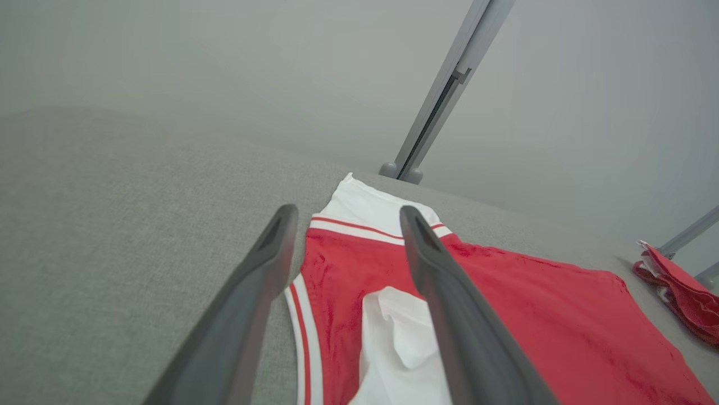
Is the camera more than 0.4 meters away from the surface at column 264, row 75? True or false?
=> true
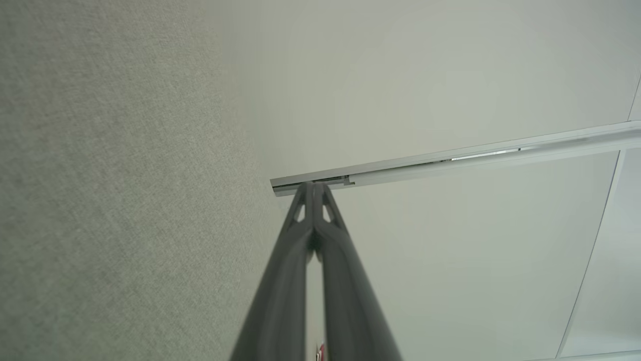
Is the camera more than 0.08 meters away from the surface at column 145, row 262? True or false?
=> true
